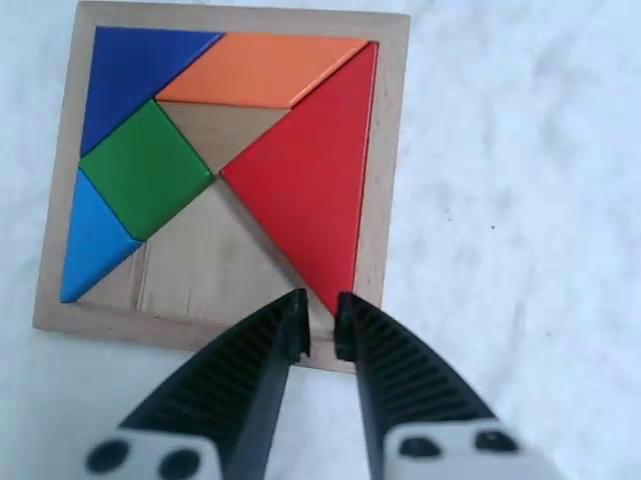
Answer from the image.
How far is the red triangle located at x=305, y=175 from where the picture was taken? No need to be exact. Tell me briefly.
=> The depth is 6 in.
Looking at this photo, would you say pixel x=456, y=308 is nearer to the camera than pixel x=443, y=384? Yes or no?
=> no
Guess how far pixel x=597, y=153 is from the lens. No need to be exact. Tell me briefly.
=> I'd estimate 6 in.
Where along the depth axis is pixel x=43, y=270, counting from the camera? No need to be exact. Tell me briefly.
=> 6 in.
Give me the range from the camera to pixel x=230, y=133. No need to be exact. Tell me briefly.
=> It's 6 in away.
